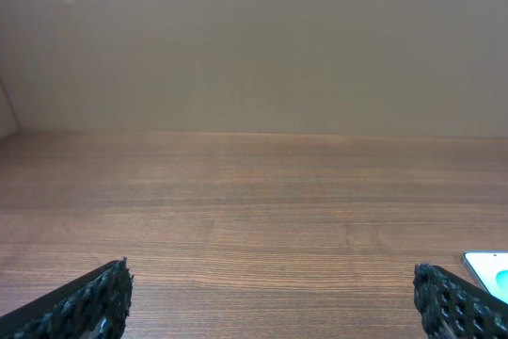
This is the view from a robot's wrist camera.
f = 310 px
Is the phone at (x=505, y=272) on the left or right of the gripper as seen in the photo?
right

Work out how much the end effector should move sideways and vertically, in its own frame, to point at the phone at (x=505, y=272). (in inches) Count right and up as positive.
9.2, -6.2

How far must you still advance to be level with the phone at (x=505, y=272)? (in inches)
6.4

